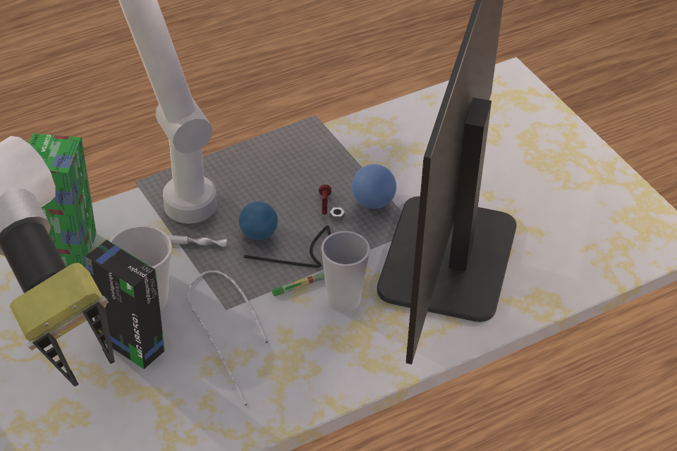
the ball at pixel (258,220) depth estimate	1.90 meters
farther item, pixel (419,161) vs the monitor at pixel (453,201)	pixel (419,161)
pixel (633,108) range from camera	3.27 meters
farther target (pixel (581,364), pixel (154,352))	pixel (581,364)
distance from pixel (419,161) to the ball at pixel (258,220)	0.31 meters
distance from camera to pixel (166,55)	1.75 meters
